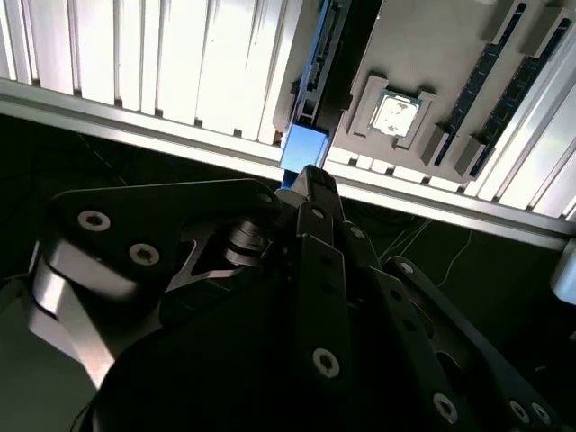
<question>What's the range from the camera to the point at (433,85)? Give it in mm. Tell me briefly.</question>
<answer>313 mm from the camera.</answer>
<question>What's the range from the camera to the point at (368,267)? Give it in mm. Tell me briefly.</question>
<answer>105 mm from the camera.</answer>
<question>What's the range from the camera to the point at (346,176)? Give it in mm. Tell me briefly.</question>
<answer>375 mm from the camera.</answer>
